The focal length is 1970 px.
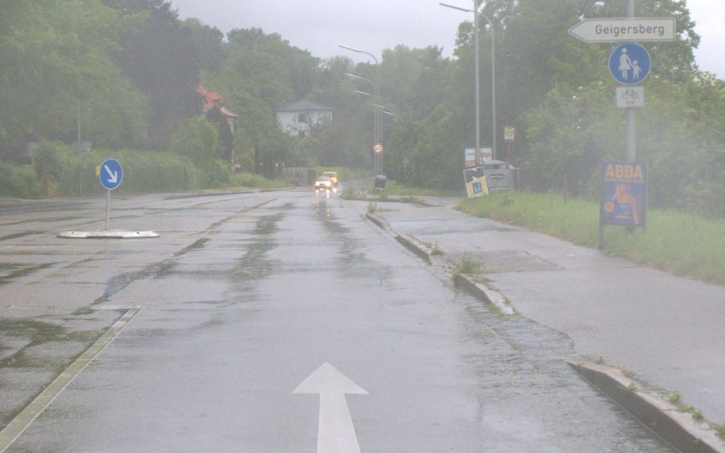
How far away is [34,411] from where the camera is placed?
11672 millimetres

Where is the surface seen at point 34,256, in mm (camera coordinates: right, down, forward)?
(-5013, 464, 29919)

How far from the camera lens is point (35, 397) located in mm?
12316

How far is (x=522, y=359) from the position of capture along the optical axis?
49.3 ft

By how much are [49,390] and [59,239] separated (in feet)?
81.7

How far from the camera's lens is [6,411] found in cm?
1165

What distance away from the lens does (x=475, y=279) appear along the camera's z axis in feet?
78.7

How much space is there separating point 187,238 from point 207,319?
1950 centimetres

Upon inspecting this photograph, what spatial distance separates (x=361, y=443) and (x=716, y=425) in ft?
6.15

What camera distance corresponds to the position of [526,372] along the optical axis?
13831 millimetres

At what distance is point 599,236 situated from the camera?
30.0m

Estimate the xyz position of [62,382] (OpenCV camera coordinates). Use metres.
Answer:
(-2.00, 1.03, 13.13)

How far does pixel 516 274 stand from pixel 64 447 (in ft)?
46.2

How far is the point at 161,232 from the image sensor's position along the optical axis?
38.0 m

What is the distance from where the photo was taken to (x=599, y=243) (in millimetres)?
29456

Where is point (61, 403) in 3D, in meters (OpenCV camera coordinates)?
(-1.85, 1.08, 12.10)

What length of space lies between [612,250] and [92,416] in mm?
17558
